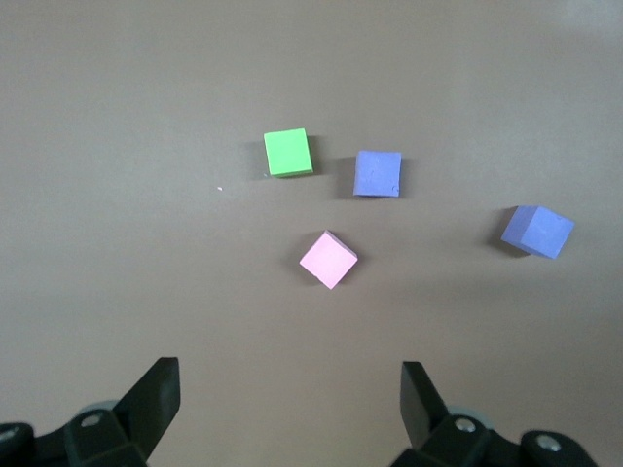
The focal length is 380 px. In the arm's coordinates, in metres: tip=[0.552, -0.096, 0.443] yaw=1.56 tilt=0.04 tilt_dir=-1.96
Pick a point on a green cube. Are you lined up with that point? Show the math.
Green cube: pixel (289, 152)
Where the gripper would land: (317, 260)
Error right in the picture ≈ -0.037 m
Error up in the picture ≈ 0.156 m
Picture right, in the arm's axes = (cos(yaw), sin(yaw)) = (cos(1.56), sin(1.56)) = (0.011, 1.000)
Picture up, in the arm's axes = (-sin(yaw), cos(yaw)) = (-1.000, 0.011)
Move = error right * picture right + error up * picture up = -0.037 * (0.011, 1.000) + 0.156 * (-1.000, 0.011) = (-0.156, -0.035) m
New position = tip + move = (0.552, -0.096) + (-0.156, -0.035) = (0.396, -0.131) m
Distance to move = sqrt((-0.156)^2 + (-0.035)^2) = 0.160 m
Lined up (within 0.02 m)? 0.160 >= 0.02, so no
